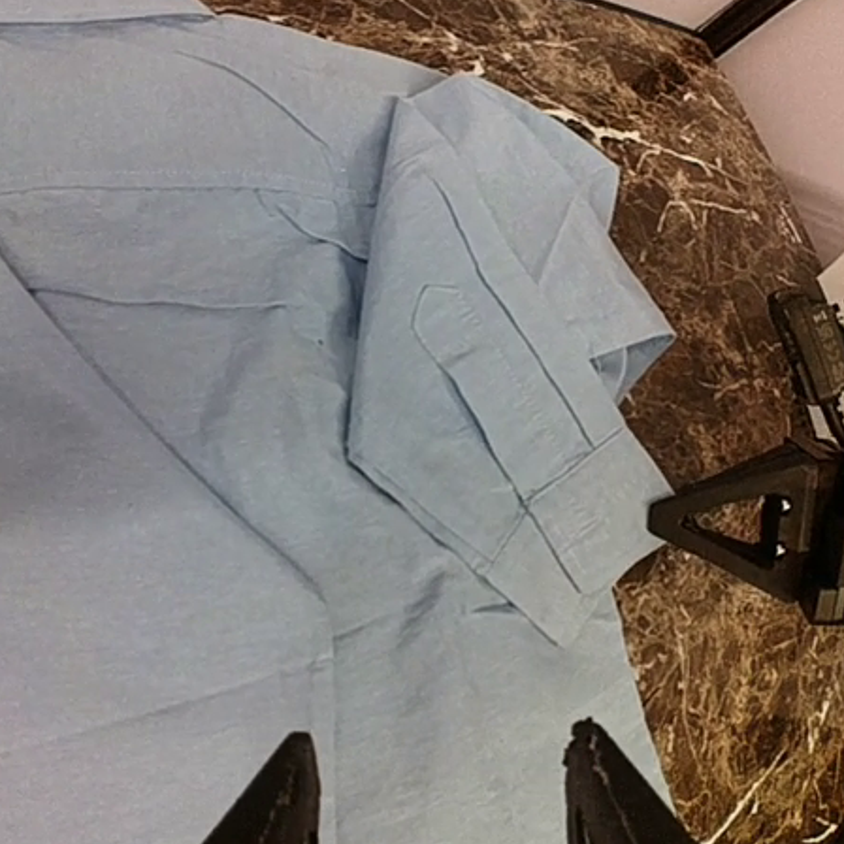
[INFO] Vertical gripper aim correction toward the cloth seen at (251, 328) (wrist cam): Up
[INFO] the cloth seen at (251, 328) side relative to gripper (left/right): Left
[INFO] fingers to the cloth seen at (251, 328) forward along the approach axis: 174mm
